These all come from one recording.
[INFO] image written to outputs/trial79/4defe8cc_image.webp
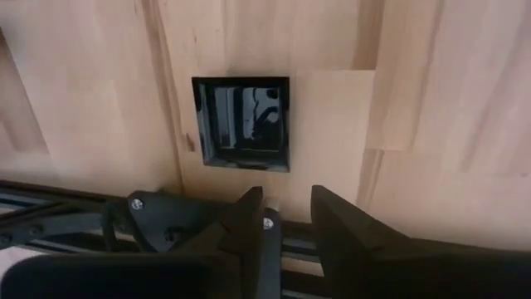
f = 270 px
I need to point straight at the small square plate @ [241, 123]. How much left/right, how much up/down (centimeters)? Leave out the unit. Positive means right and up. [-2.4, 1.2]
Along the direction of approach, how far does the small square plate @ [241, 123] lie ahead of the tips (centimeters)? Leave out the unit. 7.2
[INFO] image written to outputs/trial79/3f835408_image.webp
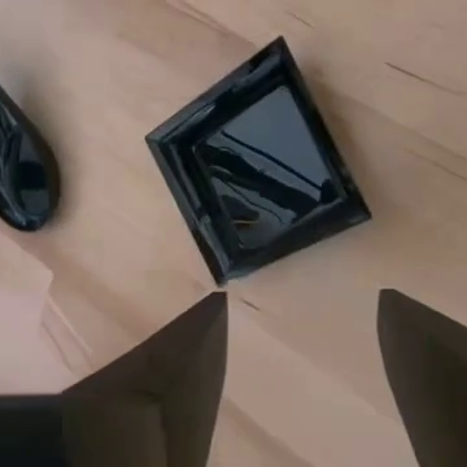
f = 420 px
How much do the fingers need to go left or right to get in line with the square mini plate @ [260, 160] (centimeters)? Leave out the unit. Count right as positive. -1.3
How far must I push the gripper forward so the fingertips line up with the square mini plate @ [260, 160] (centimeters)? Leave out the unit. 5.5
